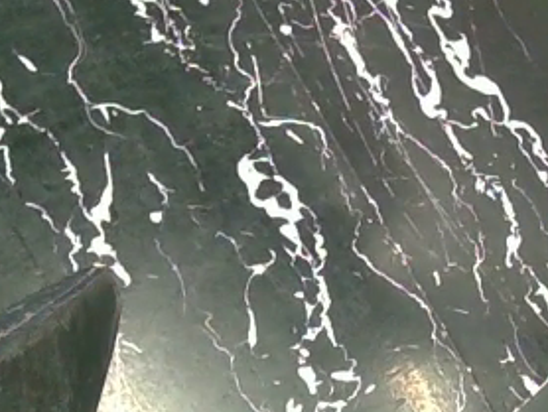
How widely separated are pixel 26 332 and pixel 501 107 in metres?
0.425

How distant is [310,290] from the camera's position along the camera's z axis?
0.403 metres

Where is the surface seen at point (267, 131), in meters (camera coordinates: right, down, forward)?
(-0.003, -0.040, 0.417)

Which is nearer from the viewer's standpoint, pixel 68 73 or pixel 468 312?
pixel 68 73

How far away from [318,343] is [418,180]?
11.8 cm

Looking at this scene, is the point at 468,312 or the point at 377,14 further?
the point at 377,14

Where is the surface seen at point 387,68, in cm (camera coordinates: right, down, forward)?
(6.9, -8.3, 45.9)

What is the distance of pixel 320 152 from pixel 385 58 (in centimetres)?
8.1

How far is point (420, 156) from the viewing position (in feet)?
1.484

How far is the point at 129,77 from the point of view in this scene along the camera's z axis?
39.5cm

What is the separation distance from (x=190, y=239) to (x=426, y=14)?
0.720 feet

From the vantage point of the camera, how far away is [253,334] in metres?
0.385

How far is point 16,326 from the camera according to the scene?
113mm

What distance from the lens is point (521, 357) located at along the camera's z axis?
444 mm

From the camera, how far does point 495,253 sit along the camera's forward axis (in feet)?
1.496

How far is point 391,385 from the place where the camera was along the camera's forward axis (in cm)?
40.6

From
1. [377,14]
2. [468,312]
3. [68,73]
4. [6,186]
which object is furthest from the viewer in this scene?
[377,14]

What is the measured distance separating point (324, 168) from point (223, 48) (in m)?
0.085

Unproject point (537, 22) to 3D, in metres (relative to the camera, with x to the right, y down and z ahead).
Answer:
(0.185, -0.129, 0.522)

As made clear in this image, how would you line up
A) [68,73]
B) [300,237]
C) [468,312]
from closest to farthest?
[68,73]
[300,237]
[468,312]

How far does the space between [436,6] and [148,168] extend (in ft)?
0.737

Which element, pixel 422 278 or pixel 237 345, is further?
pixel 422 278

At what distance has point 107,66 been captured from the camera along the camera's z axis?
0.391 m
